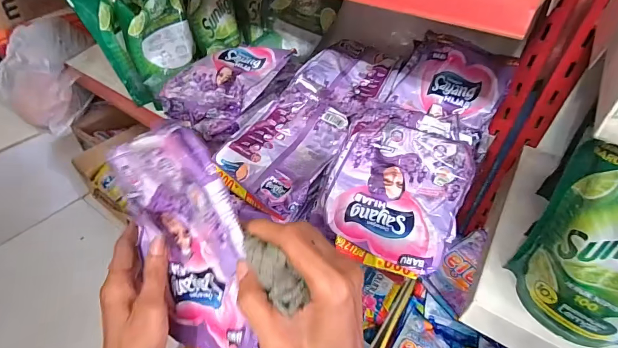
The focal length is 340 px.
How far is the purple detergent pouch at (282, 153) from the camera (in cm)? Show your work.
Edge pixels: (333, 102), (263, 212)
Real size ≈ 17.5 cm
Size in pixels = √((333 − 263)² + (212 − 102)²) = 130 px
Depth = focal length × real size ÷ size in pixels = 340 × 17.5 ÷ 130 = 45.8 cm
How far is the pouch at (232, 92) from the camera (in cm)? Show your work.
Edge pixels: (278, 49), (207, 141)
Real size ≈ 18.5 cm
Size in pixels = √((278 − 207)² + (141 − 49)²) = 116 px
Depth = focal length × real size ÷ size in pixels = 340 × 18.5 ÷ 116 = 54.2 cm
